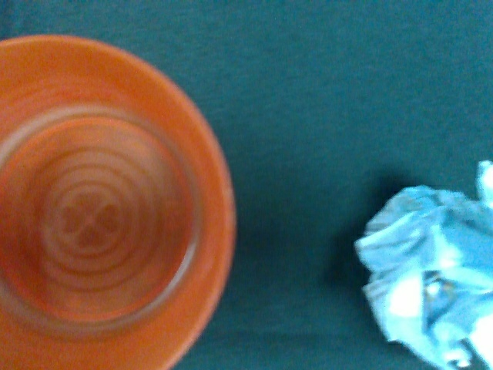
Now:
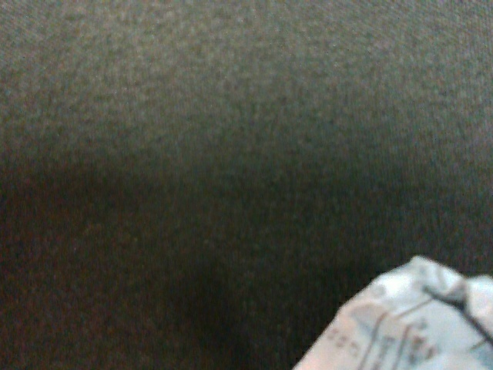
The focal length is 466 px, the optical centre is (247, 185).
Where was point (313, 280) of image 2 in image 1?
[374, 193]
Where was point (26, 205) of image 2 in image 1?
[260, 151]
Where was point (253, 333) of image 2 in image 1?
[347, 212]
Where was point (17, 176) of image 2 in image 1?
[257, 139]
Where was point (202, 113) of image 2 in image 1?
[336, 120]
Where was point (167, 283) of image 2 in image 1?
[314, 188]
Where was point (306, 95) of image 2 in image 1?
[379, 117]
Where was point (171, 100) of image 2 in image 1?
[323, 114]
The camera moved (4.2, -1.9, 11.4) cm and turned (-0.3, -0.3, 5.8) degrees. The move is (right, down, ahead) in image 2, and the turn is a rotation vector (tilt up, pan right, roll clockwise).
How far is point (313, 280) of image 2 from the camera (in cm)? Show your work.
Match in image 1: (374, 193)
Lens distortion: small
With the camera's turn undone = (374, 193) rotated by (0.3, 0.3, -5.8) degrees = (377, 178)
Parallax in y = 178 - 280 = -102 px
Pixels from centre = 178 - 185 = -7 px
Depth = (focal length × move down - pixels from centre × move ahead) / parallax = (466 × (-1.9) - (-7) × 11.4) / (-102) = (-885.4 - (-79.8)) / (-102) = -805.6 / (-102) = 7.9 cm
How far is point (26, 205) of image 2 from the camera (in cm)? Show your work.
Match in image 1: (260, 151)
Lens distortion: small
With the camera's turn undone = (260, 151) rotated by (0.3, 0.3, -5.8) degrees = (259, 147)
Parallax in x = 259 - 26 = 233 px
Pixels from centre = 259 - 247 = 12 px
Depth = (focal length × move right - pixels from centre × move ahead) / parallax = (466 × 4.2 - 12 × 11.4) / 233 = (1957.2 - 136.8) / 233 = 1820.4 / 233 = 7.8 cm
